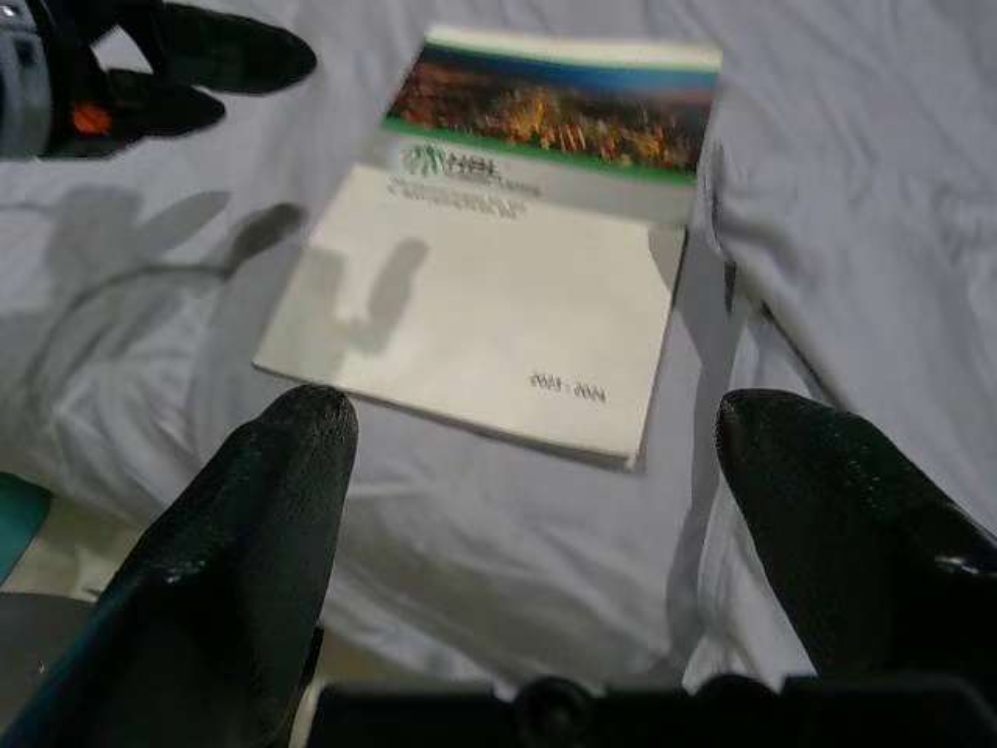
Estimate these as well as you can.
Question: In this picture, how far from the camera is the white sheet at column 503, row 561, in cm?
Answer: Approx. 27.8 centimetres.

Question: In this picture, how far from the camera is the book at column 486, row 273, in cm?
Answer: Approx. 33.1 centimetres.

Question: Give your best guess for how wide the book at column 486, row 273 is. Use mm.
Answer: Approx. 193 millimetres.

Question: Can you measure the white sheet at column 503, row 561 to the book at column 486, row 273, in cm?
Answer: Approx. 14.5 centimetres.

